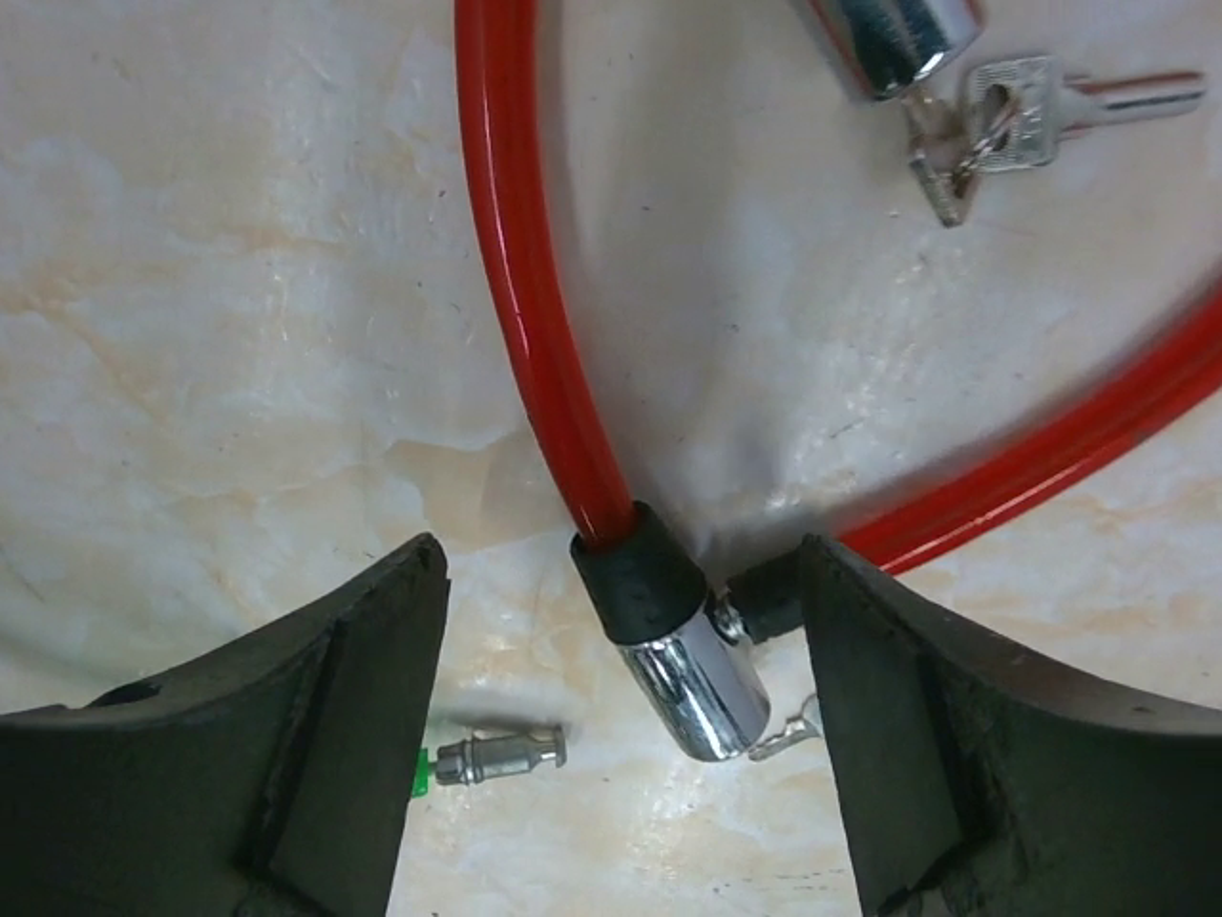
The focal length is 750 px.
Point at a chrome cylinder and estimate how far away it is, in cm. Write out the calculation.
Position in the image: (707, 692)
Endpoints: (656, 711), (748, 665)
Size in the image = sqrt((748 - 656)**2 + (711 - 665)**2) = 103 px
Actual size ~ 2.3 cm
Distance from the camera = focal length * actual size / size in the image = 750 * 2.3 / 103 = 16.7 cm
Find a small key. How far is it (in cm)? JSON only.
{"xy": [1062, 106], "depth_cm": 13.0}
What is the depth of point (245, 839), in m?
0.07
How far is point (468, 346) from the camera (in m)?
0.15
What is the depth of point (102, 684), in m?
0.19
